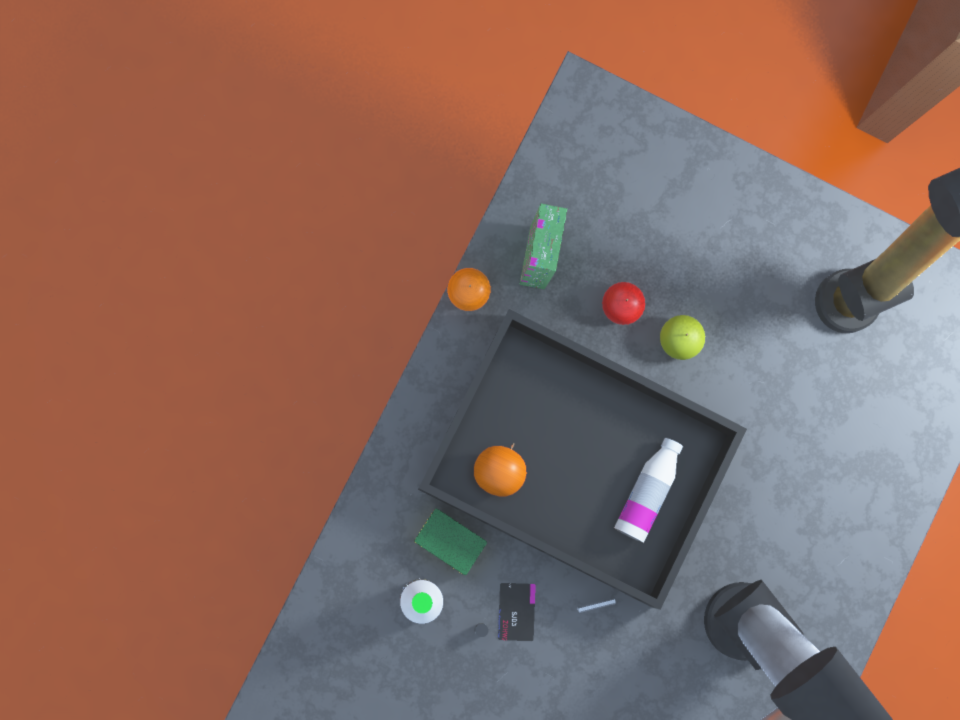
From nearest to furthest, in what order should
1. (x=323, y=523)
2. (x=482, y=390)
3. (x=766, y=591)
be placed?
(x=766, y=591)
(x=482, y=390)
(x=323, y=523)

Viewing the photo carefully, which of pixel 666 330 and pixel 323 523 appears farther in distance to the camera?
pixel 323 523

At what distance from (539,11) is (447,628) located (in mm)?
1382

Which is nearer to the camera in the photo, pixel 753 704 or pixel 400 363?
pixel 753 704

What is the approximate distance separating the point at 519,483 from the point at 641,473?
19.1 centimetres

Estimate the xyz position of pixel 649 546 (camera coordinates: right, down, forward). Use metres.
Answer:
(0.259, 0.285, 2.508)

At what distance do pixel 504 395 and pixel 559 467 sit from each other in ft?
0.46

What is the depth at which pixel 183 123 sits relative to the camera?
10.607 ft

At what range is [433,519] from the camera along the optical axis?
246.9 centimetres

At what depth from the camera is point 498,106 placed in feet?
10.73

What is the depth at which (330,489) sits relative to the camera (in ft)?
10.41

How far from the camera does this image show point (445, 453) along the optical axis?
250.7cm

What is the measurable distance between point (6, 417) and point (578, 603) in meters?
1.27

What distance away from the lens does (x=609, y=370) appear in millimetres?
2484

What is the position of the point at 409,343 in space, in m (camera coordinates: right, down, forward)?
(-0.138, -0.032, 3.210)

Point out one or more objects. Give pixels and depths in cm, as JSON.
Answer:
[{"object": "card", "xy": [516, 612], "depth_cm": 248.9}]

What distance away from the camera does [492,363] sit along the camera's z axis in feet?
8.29

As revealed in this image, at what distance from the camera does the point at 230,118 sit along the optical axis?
323.9cm
